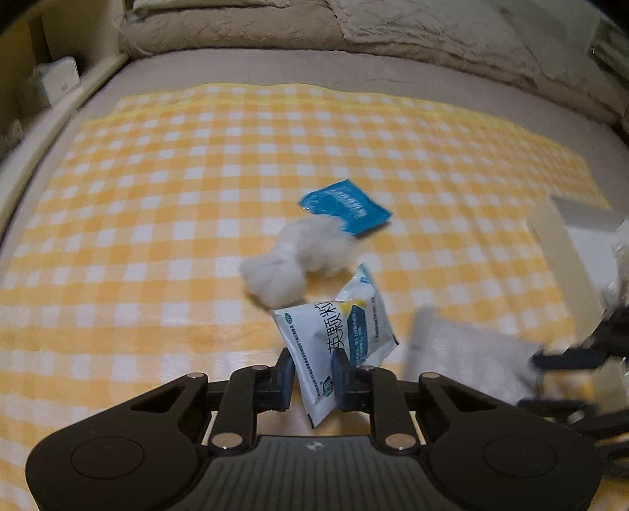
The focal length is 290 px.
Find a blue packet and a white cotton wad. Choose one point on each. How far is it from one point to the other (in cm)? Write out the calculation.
Blue packet: pixel (341, 199), depth ≈ 25.3 cm
White cotton wad: pixel (313, 243), depth ≈ 19.8 cm
Offset across the image ≈ 5.5 cm
Depth offset = 25.3 - 19.8 = 5.5 cm
Total distance = √(offset across the image² + depth offset²) = √(5.5² + 5.5²) = 7.8 cm
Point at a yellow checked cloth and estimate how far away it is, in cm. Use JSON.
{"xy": [123, 295], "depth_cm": 19.0}
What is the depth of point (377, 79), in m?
0.445
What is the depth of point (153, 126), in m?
0.297
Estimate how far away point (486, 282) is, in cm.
24.7
